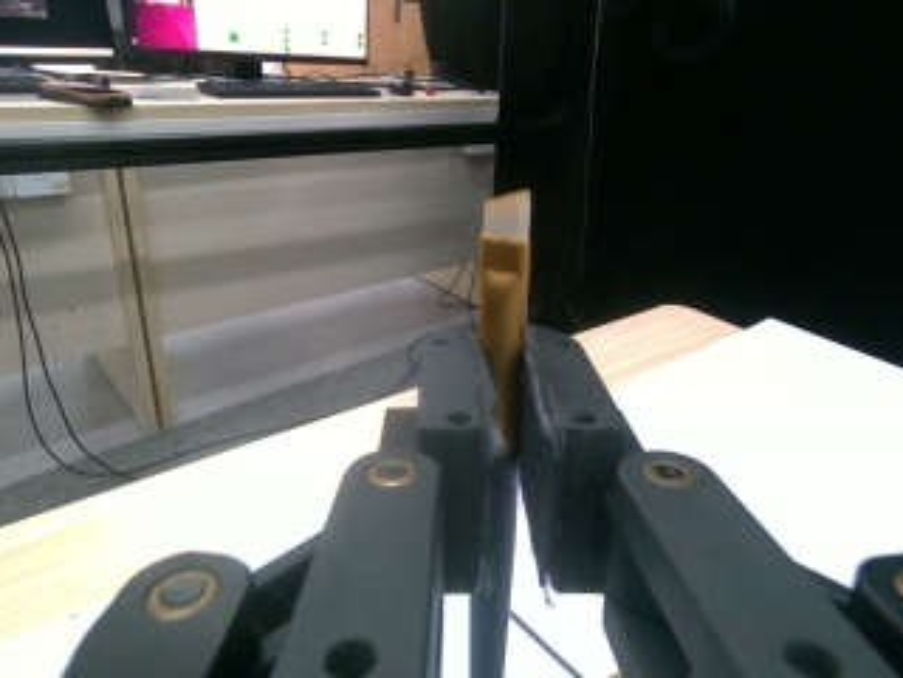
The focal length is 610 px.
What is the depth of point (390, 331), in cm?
207.7
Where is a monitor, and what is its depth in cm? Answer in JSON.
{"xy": [232, 35], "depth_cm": 152.0}
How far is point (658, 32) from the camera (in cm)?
137.7
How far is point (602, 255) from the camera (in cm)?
158.3
